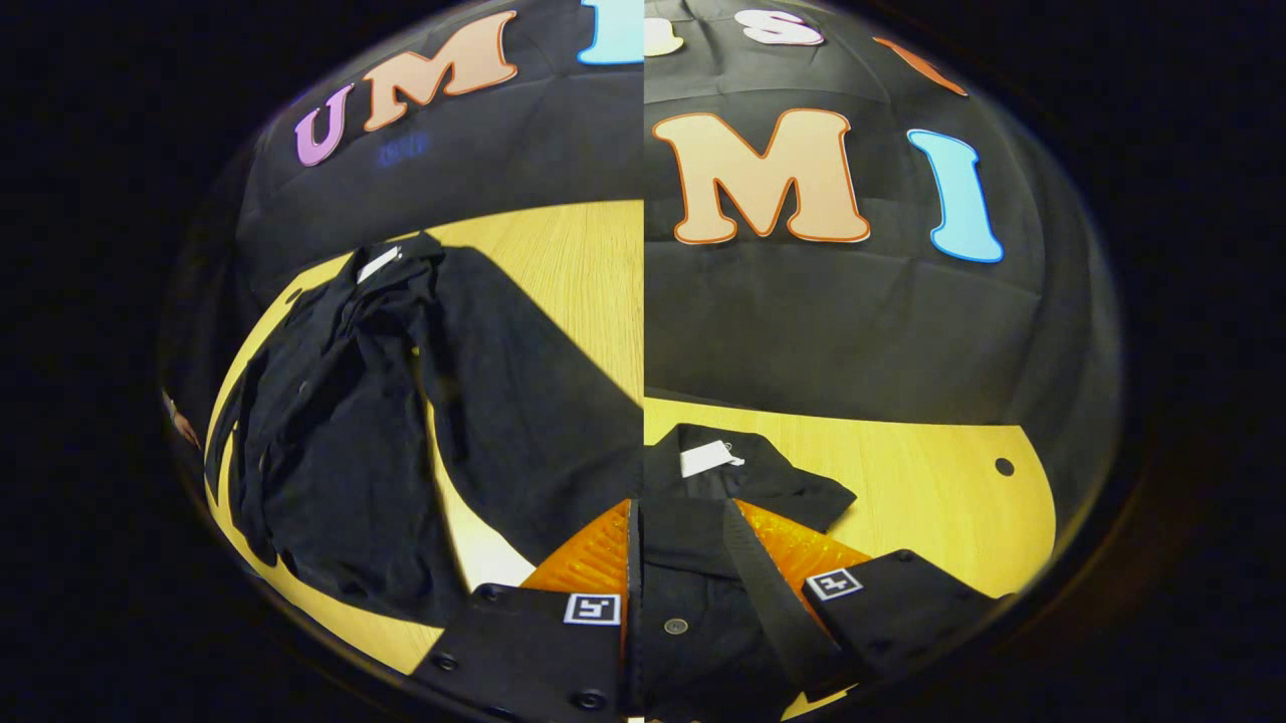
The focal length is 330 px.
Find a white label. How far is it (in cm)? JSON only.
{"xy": [706, 458], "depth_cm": 46.6}
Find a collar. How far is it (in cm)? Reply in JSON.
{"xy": [774, 487], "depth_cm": 38.5}
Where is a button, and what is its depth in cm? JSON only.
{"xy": [675, 626], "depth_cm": 22.6}
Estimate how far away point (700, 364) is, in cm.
61.8
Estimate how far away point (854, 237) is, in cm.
40.5
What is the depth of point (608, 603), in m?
0.062
